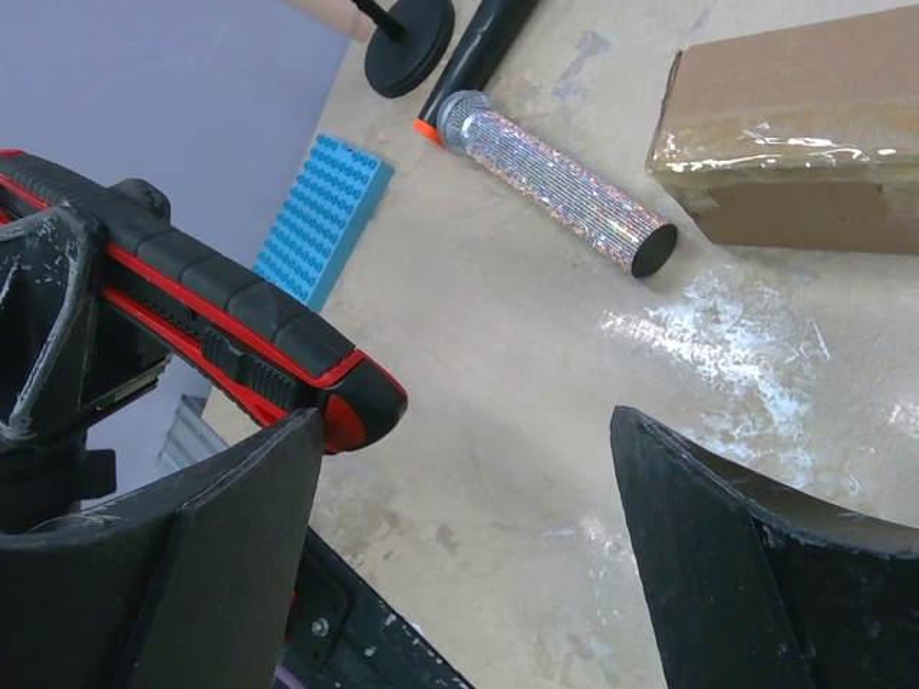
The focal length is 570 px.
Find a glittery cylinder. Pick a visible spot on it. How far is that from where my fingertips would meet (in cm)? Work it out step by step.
Where the fingertips would meet: at (465, 421), depth ~ 14.9 cm
Glittery cylinder: at (598, 211), depth ~ 34.5 cm
Forward = object depth - fingertip depth = 34.5 - 14.9 = 19.6 cm
Right of the fingertips ~ 7.9 cm
Down from the fingertips ~ -10.5 cm
Straight-line distance = sqrt(forward**2 + right**2 + down**2) = sqrt(19.6**2 + 7.9**2 + (-10.5)**2) = 23.6 cm
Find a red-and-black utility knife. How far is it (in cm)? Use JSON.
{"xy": [263, 348], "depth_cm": 14.7}
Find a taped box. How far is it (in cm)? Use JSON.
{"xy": [786, 147], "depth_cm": 22.1}
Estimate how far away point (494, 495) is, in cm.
39.1
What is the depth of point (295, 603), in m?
0.472
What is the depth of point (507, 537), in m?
0.377
